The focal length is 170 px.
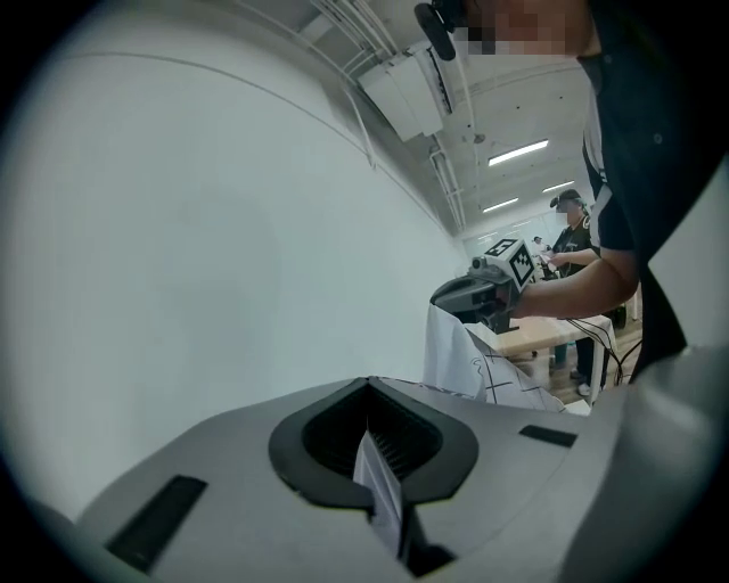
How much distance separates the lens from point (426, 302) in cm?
110.8

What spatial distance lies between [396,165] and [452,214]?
3.031m

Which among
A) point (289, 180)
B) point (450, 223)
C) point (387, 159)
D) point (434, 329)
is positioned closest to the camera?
point (434, 329)

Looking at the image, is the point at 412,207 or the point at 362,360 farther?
the point at 412,207

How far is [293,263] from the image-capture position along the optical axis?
38.3cm

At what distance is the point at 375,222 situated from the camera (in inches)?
31.85

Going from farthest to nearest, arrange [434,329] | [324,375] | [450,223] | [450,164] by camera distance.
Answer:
[450,223]
[450,164]
[324,375]
[434,329]

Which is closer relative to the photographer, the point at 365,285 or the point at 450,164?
the point at 365,285

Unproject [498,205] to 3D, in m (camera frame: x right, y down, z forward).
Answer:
(4.296, -2.791, 4.386)

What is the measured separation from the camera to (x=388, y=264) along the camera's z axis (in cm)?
79.9

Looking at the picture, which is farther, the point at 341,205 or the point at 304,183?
the point at 341,205

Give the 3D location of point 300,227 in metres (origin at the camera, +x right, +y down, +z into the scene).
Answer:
(-0.174, -0.173, 0.428)

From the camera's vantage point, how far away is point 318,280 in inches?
17.03

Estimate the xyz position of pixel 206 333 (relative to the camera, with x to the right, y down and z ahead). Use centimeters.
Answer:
(-24.9, 6.5, 21.0)

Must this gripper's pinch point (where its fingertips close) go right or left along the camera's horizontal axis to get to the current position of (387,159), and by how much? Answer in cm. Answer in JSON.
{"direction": "right", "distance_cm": 22.6}

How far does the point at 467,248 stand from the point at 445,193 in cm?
323.7

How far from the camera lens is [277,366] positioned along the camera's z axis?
288mm

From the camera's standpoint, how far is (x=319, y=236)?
47.8cm

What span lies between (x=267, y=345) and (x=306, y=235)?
0.298 meters

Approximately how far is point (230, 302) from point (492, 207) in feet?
21.945

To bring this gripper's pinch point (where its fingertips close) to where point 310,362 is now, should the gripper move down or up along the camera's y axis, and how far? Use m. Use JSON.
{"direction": "down", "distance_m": 0.100}

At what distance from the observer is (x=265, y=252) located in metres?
0.333

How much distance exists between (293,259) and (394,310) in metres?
0.475

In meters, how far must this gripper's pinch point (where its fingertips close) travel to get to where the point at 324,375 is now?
0.302

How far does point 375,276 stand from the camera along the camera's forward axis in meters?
0.670

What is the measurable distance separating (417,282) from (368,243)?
0.506 metres

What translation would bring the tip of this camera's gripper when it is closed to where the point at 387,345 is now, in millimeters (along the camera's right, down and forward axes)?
(75, 143, 498)
